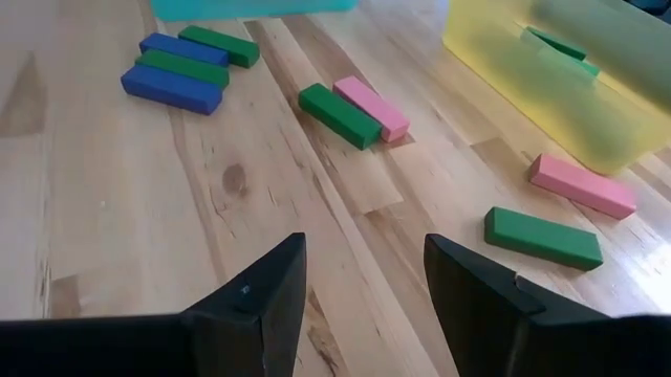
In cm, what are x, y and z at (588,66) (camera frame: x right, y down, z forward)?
(25.7, -12.7, 35.1)

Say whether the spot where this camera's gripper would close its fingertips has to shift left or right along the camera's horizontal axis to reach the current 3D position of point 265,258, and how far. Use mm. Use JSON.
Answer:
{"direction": "left", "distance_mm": 30}

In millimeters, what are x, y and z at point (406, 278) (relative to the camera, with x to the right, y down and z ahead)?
(40, 56, 214)

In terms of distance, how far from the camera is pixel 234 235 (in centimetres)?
21.7

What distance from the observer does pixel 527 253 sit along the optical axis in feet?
0.768

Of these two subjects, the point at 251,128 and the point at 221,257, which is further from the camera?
the point at 251,128

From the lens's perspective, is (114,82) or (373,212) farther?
(114,82)

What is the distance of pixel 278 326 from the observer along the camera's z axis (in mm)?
70

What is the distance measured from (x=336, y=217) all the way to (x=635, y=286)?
211mm

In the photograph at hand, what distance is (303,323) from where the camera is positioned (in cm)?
18.9

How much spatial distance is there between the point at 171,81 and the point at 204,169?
92 mm

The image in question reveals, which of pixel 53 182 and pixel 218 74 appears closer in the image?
pixel 53 182

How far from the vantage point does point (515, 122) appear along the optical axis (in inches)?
13.00

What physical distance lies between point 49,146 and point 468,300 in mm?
294

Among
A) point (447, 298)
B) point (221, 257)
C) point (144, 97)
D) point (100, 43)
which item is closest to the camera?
point (447, 298)

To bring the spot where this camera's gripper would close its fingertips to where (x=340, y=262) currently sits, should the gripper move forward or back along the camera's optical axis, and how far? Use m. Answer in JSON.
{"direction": "forward", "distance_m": 0.105}

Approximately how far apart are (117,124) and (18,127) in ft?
0.217

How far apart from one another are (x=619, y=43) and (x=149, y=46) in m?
0.516

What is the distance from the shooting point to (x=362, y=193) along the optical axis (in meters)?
0.251

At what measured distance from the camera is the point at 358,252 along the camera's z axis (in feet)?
0.723

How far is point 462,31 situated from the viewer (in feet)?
1.230

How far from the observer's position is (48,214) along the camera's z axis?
8.24 inches

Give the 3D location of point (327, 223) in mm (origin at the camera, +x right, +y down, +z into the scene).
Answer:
(-10, 24, 231)

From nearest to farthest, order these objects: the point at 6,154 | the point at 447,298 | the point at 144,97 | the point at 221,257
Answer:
the point at 447,298
the point at 221,257
the point at 6,154
the point at 144,97

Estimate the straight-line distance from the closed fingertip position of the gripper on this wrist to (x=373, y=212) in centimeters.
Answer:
13.3

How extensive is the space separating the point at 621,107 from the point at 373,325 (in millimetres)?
257

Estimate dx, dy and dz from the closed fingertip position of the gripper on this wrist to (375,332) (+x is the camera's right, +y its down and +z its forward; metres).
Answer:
(0.008, 0.062, 0.081)
